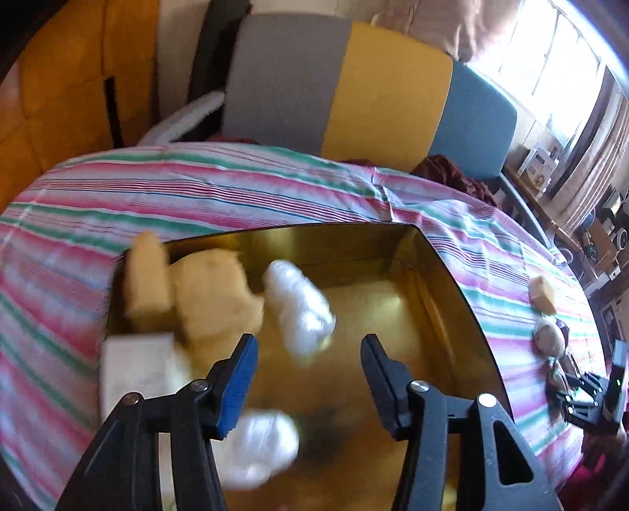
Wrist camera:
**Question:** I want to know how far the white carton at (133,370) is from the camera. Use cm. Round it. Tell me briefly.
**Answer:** Somewhere near 10 cm.

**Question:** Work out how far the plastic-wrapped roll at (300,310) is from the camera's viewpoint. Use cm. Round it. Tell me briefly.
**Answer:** Depth: 16 cm.

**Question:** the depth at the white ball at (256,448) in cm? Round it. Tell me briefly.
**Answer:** Roughly 11 cm.

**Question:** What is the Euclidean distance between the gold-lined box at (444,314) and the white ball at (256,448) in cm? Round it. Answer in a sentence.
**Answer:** That's roughly 19 cm.

